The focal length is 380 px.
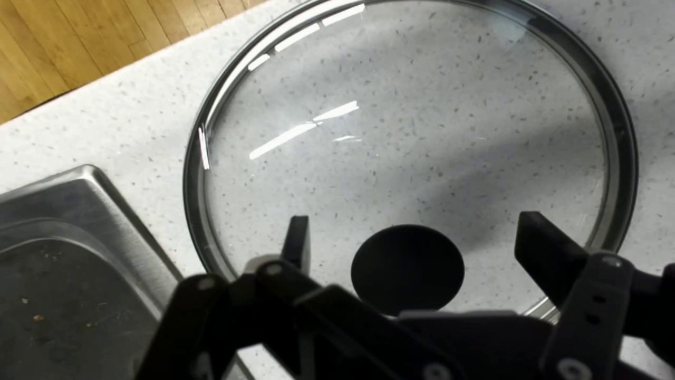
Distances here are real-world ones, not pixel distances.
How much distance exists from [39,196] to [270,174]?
0.16m

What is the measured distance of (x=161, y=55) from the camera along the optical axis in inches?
8.80

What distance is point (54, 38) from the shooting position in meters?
1.10

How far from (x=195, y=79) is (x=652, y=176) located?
0.930ft

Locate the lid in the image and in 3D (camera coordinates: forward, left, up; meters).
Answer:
(401,115), at (0.229, -0.036, 0.042)

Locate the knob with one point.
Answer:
(407, 268)

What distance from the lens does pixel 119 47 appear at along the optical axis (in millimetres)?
1100

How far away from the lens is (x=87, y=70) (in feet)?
3.72

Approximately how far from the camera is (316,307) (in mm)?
90

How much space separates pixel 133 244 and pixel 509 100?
0.893 feet

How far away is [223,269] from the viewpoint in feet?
0.94

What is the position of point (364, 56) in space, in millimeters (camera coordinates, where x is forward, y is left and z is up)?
(216, -13, 73)

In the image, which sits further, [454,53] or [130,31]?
[130,31]

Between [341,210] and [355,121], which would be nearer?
[355,121]

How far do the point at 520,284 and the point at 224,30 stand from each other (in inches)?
10.17

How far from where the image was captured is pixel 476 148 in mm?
235

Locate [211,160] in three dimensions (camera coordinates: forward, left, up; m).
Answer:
(0.250, 0.084, 0.016)

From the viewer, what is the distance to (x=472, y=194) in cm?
24.9

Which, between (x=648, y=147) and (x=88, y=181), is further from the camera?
(x=88, y=181)
